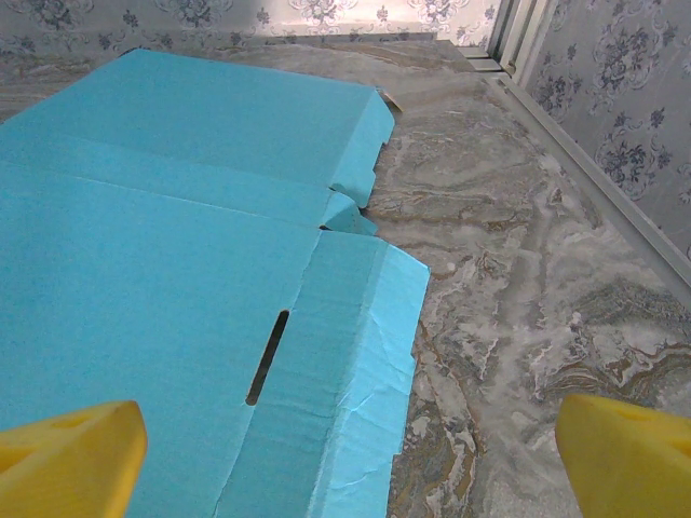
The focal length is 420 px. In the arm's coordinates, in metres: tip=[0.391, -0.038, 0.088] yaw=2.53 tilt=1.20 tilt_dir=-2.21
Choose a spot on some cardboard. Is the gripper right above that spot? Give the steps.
Cardboard: pixel (267, 123)
Where the gripper would land: (343, 490)
Error right in the picture ≈ -0.046 m
Error up in the picture ≈ 0.203 m
Picture right, in the arm's axes = (cos(yaw), sin(yaw)) = (cos(2.53), sin(2.53)) = (-0.819, 0.574)
Picture up, in the arm's axes = (-sin(yaw), cos(yaw)) = (-0.574, -0.819)
Move = error right × picture right + error up × picture up = -0.046 × (-0.819, 0.574) + 0.203 × (-0.574, -0.819) = (-0.079, -0.193) m
Goal = tip + move = (0.391, -0.038) + (-0.079, -0.193) = (0.312, -0.231) m
Distance to move = √((-0.079)² + (-0.193)²) = 0.209 m
Lined up (within 0.02 m)? 0.209 ≥ 0.02, so no
